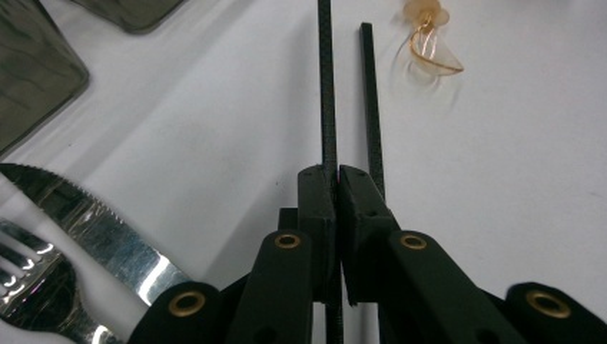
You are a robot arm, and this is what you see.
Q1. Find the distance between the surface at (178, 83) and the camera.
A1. ~14.7 cm

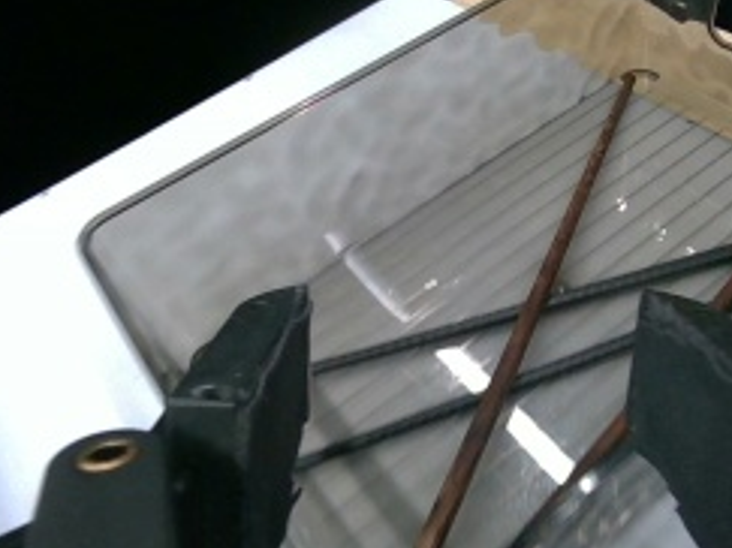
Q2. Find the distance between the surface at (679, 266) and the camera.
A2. ~23.7 cm

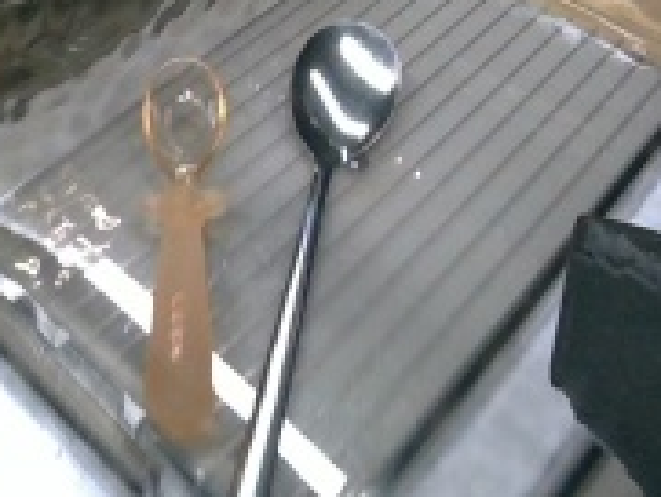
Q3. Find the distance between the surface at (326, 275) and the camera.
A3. ~24.2 cm

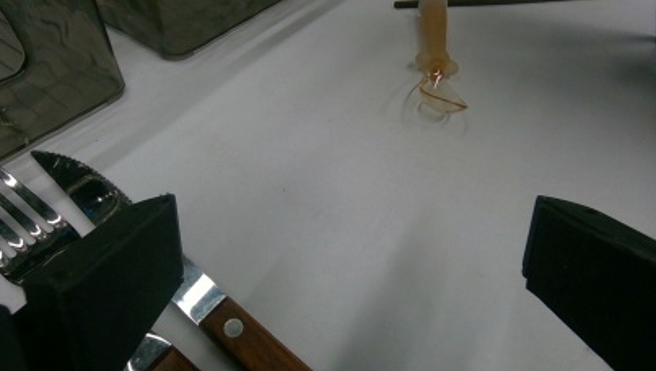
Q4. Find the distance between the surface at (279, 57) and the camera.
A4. ~21.3 cm

